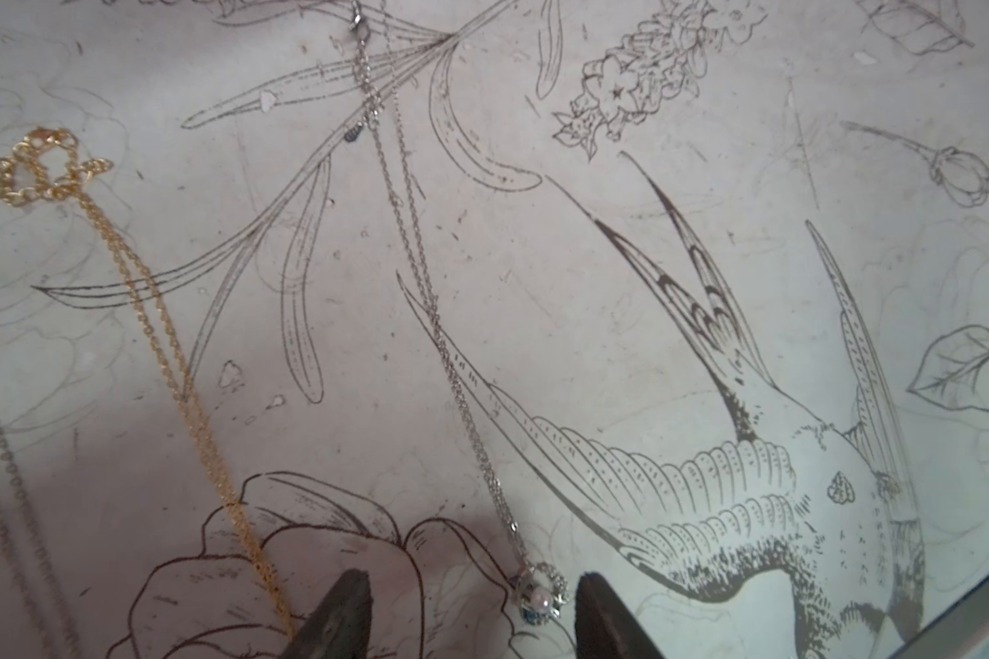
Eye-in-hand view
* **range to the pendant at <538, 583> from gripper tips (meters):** 0.030
